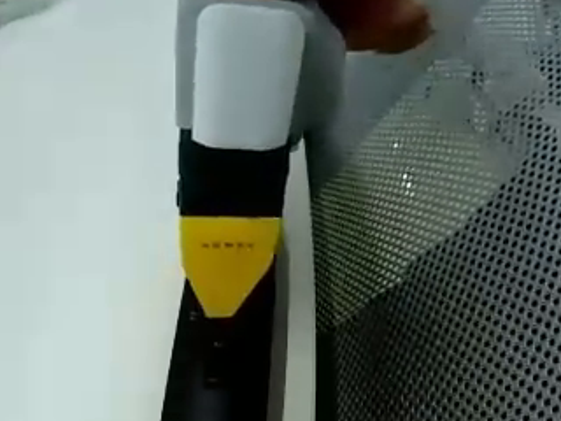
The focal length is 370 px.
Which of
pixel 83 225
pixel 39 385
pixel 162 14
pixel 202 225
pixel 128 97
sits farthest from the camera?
pixel 162 14

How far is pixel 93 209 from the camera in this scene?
0.594ft

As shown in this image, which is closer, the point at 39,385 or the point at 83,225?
the point at 39,385

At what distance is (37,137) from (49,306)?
0.144 meters

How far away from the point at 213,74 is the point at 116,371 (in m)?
0.120

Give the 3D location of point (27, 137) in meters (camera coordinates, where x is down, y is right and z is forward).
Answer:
(-0.062, -0.177, 0.220)

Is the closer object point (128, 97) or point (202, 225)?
point (202, 225)

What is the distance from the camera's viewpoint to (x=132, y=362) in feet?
0.429

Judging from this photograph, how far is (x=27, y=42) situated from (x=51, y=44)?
5.5 cm

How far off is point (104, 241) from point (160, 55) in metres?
0.220

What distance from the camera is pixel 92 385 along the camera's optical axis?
12.1 centimetres

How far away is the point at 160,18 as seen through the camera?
393 millimetres

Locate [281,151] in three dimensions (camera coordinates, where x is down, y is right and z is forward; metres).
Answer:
(-0.013, 0.000, 0.083)

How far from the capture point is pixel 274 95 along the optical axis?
0.232ft

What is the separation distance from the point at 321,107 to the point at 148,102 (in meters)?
0.209

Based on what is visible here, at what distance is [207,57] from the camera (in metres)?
0.065

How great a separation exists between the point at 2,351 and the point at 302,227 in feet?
0.515

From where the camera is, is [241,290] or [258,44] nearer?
[258,44]

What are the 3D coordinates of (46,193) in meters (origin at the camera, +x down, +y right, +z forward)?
(-0.015, -0.134, 0.185)

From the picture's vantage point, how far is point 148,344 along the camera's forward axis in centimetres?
13.7

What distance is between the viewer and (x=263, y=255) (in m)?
0.101

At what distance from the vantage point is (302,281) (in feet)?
0.546

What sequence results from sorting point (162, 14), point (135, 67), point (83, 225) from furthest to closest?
point (162, 14) > point (135, 67) > point (83, 225)
